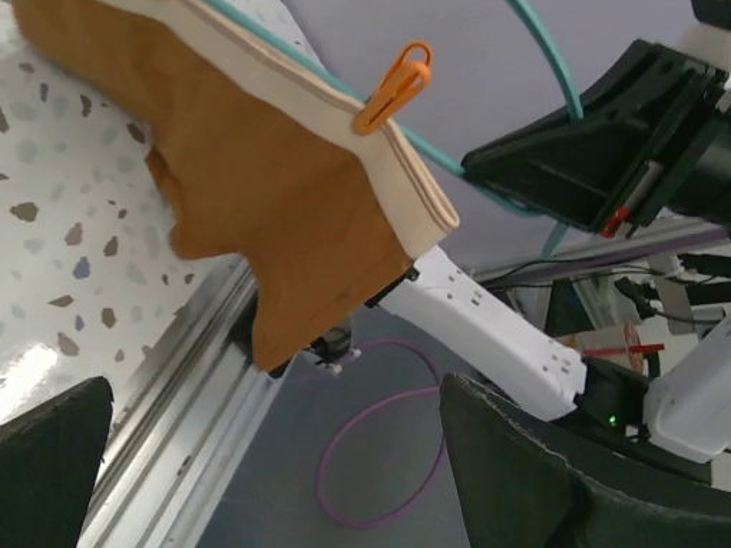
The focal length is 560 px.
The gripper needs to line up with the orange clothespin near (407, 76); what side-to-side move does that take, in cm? 6.1 to the right
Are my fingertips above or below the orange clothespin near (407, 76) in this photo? below
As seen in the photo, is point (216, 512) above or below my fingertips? below
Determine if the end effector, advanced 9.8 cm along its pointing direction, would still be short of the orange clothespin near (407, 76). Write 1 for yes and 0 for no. 1
